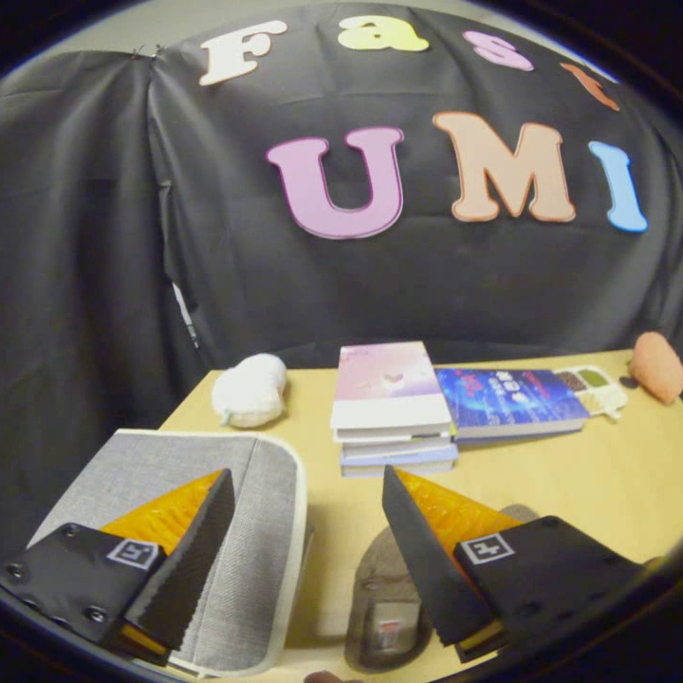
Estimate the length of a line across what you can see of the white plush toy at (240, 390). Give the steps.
Real size: about 12.4 cm
Edges: (212, 390), (282, 390)
Apparent size = 282 - 212 = 70 px
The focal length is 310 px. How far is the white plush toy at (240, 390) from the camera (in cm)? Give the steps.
Depth = focal length * real size / apparent size = 310 * 12.4 / 70 = 54.9 cm
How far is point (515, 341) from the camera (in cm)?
74.4
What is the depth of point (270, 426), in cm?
56.7
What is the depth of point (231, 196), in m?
0.693
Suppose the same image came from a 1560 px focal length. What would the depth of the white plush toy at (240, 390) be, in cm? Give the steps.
Depth = focal length * real size / apparent size = 1560 * 12.4 / 70 = 276.3 cm
